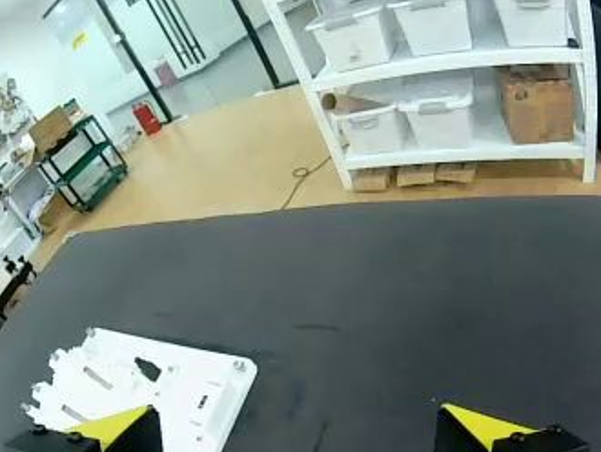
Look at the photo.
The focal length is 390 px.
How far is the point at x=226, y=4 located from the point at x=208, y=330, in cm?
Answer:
313.2 centimetres.
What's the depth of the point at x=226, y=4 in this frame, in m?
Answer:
2.788 metres.
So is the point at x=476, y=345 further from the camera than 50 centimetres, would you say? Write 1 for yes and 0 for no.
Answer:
0
